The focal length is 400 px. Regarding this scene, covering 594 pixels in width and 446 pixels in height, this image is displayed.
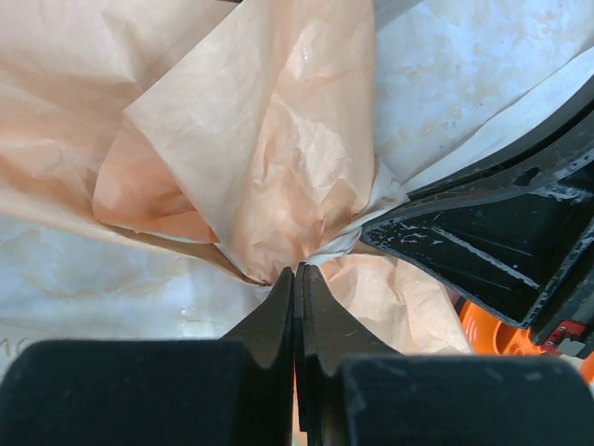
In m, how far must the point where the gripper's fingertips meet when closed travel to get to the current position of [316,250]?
0.03

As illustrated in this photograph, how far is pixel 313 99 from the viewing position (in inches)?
6.31

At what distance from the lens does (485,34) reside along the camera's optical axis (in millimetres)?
283

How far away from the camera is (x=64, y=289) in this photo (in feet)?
0.67

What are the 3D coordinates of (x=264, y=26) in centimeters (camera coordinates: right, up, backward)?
(-1.1, 6.8, -13.9)

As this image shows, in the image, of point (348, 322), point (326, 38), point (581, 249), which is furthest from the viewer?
point (326, 38)

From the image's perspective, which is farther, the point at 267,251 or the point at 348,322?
the point at 267,251

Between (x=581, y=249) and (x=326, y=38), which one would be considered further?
(x=326, y=38)

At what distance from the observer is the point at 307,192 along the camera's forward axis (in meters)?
0.17

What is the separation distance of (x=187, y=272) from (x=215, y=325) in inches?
1.39

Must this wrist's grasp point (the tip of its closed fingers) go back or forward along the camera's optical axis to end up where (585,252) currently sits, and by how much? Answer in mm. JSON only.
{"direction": "back", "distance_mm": 18}

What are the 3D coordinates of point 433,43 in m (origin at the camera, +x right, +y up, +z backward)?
(0.093, 0.122, -0.269)

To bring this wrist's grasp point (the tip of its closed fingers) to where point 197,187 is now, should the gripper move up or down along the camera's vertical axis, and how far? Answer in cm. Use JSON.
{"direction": "up", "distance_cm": 3.2}

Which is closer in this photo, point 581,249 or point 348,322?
point 348,322

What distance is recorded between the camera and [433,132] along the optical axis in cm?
27.3

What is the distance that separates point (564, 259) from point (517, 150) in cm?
4.4

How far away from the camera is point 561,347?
0.487 ft

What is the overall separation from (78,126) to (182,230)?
7.1 cm

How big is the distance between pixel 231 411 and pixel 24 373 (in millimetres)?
17

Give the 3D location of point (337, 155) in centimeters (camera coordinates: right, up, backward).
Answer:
(1.7, 2.8, -16.6)

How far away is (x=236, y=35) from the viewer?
132mm

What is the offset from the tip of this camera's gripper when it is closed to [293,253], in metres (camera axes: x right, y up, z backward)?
(-0.003, 0.006, -0.026)

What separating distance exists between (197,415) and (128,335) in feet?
0.69

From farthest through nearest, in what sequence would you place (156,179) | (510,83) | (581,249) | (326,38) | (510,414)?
(510,83)
(156,179)
(326,38)
(581,249)
(510,414)

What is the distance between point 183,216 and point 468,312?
0.19 metres

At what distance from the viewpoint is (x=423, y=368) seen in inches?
1.29

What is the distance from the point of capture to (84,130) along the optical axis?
0.624 feet
